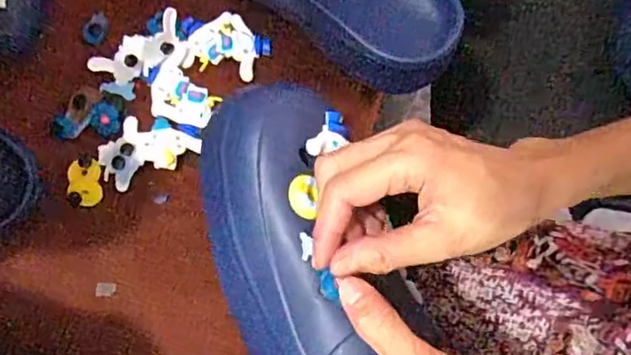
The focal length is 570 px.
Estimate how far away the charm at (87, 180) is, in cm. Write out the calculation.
Edge pixels: (85, 158), (85, 208)
Real size ≈ 3.7 cm
Apparent size = 208 − 158 = 50 px
Distance = focal length × real size / apparent size = 570 × 3.7 / 50 = 42.2 cm
